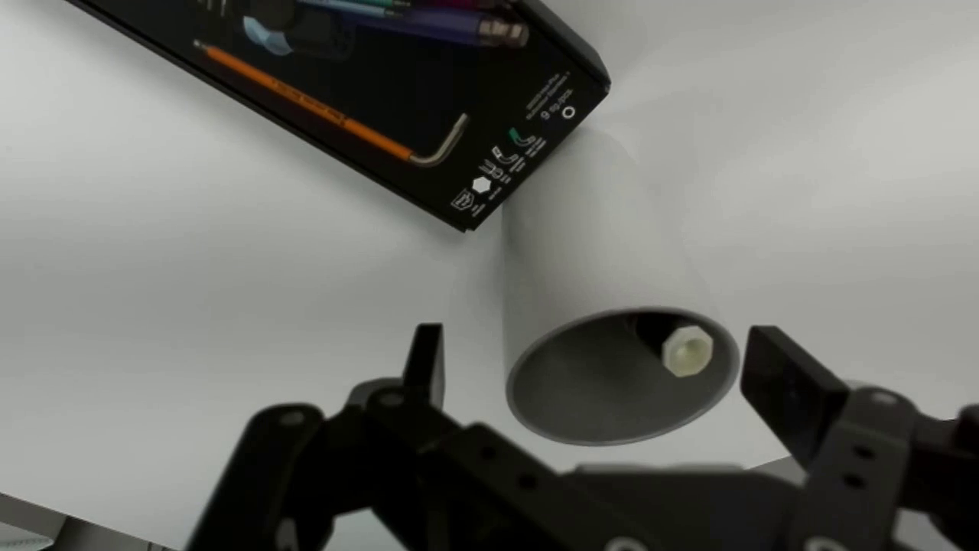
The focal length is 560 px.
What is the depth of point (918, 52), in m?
0.26
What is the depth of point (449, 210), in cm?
25.9
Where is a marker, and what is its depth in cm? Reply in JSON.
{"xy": [688, 350], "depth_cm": 17.3}
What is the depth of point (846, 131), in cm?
28.3
